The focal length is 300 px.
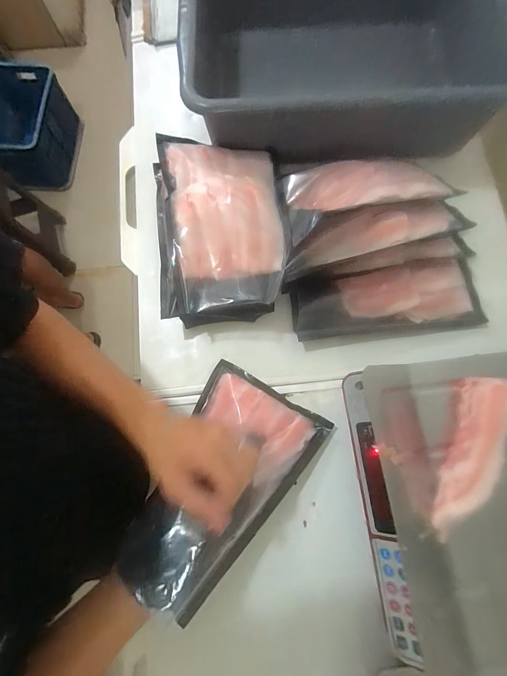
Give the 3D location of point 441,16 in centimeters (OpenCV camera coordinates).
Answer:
(35.8, -61.0, 57.4)

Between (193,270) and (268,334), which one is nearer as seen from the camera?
(193,270)

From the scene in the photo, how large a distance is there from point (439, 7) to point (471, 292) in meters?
0.552

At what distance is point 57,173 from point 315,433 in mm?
2172

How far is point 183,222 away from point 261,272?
135 millimetres

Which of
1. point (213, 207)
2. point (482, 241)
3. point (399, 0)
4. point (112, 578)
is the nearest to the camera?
point (112, 578)

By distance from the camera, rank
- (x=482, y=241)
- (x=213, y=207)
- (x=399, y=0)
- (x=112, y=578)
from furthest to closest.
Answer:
(x=399, y=0)
(x=482, y=241)
(x=213, y=207)
(x=112, y=578)

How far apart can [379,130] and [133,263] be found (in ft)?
1.509

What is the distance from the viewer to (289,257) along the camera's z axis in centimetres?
42.4

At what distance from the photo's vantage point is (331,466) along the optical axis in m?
0.453

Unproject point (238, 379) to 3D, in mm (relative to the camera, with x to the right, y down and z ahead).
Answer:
(-23, 64, 470)

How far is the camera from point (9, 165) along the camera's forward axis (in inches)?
65.96

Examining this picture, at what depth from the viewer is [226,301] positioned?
44.6 cm

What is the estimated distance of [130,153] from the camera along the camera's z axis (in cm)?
59.1

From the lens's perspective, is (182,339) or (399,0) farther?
(399,0)

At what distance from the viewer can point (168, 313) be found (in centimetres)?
45.5

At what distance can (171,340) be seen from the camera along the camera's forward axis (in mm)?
509

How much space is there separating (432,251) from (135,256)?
49.1 cm

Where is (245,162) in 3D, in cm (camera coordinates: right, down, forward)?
(-1.2, -26.8, 46.3)

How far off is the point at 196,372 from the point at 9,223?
1.440m

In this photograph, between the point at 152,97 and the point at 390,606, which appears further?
the point at 152,97

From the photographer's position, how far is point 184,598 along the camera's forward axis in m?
0.319

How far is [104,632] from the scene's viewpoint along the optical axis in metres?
0.324
